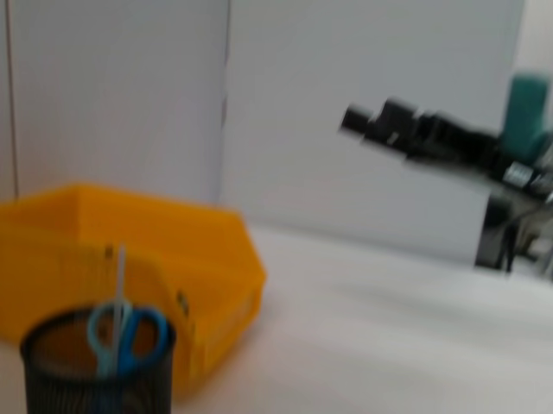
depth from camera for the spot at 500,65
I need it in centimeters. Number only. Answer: 68.7
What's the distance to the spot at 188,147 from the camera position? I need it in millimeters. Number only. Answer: 753
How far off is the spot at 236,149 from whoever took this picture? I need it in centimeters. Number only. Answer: 82.9
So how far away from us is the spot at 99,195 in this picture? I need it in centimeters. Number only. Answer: 53.5
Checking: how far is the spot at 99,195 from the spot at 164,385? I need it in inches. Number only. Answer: 11.3
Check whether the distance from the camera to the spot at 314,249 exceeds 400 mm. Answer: Yes.
